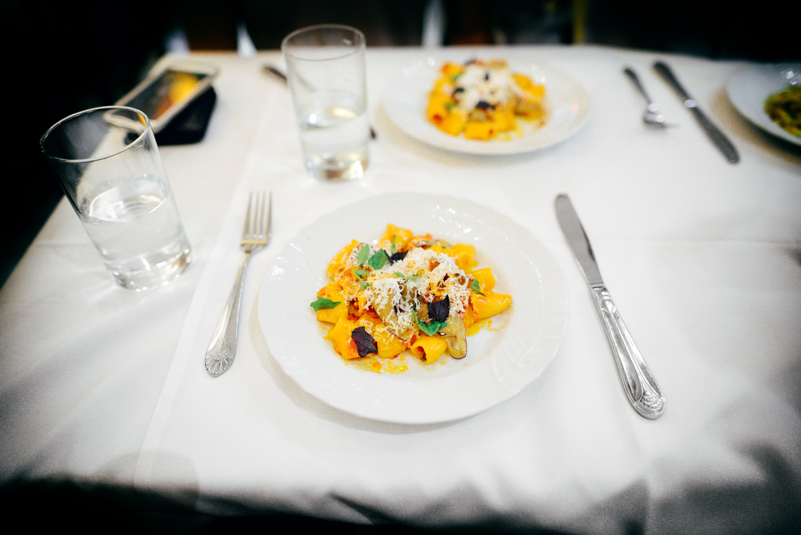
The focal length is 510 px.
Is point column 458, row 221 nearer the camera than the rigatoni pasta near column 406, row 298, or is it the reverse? rigatoni pasta near column 406, row 298
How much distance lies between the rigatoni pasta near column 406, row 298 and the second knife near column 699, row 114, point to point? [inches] 19.7
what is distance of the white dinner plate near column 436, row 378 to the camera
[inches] 14.7
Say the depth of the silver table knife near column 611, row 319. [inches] 16.8
